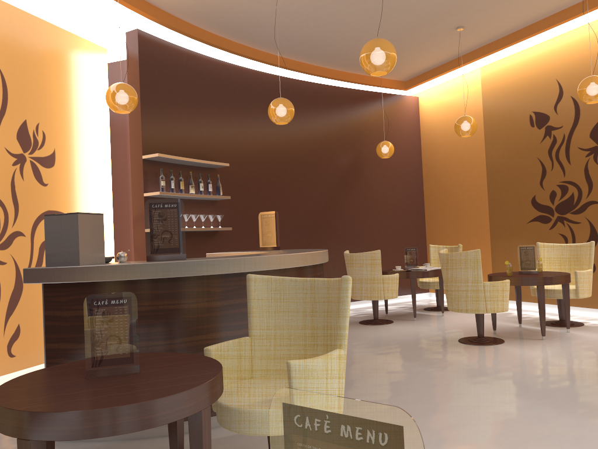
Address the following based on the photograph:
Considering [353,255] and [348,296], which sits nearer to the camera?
[348,296]

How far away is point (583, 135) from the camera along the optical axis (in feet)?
22.8

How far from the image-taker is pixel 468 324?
6.70 metres

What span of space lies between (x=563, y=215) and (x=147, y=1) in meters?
6.10

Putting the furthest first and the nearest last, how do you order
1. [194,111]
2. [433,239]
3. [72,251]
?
[433,239] → [194,111] → [72,251]

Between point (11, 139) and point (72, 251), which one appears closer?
point (72, 251)

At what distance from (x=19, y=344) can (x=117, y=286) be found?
2.83 metres

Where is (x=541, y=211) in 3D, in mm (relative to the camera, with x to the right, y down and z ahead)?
(3536, -191, 7547)

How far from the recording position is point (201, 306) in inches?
131

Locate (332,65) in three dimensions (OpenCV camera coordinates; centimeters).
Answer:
(54, -258, 840)

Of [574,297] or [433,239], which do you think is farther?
[433,239]

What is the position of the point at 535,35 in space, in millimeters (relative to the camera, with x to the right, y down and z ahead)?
(3300, -2625, 7217)

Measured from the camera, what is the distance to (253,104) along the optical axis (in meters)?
7.79

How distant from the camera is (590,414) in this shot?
3.30 meters

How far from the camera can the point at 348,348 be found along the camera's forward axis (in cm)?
563

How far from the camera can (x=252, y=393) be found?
99.1 inches

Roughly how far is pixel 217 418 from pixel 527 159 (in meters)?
6.78

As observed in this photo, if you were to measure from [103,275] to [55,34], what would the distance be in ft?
13.4

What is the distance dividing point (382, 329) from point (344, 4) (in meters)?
4.05

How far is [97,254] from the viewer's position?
3.46 metres

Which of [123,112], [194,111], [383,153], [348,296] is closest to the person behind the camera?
[348,296]

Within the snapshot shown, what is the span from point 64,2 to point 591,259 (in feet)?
22.1

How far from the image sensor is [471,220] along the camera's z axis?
874 centimetres
